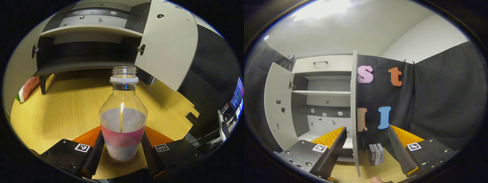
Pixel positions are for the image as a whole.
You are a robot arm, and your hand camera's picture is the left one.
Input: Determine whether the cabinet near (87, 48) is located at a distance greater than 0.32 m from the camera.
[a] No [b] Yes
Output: b
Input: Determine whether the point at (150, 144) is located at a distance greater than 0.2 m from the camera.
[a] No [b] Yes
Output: a
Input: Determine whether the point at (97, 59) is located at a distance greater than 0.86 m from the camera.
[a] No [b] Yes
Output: a
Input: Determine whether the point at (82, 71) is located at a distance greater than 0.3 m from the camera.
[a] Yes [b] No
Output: a
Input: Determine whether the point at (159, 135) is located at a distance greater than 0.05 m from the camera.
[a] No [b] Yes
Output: b
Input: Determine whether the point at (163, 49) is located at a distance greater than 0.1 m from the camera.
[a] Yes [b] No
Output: a
